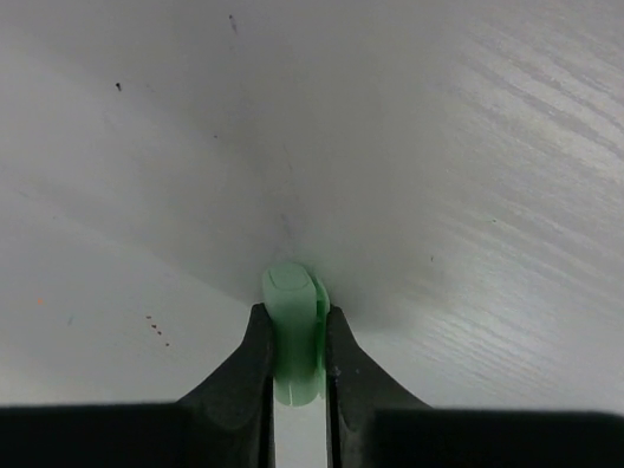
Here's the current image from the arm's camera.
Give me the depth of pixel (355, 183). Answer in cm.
13.4 cm

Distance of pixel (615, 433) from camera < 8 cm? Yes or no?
Yes

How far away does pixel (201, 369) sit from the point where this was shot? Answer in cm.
16.8 cm

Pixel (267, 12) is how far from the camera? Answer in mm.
122 mm

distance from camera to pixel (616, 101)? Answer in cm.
11.5 cm

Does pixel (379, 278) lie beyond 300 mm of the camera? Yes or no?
No

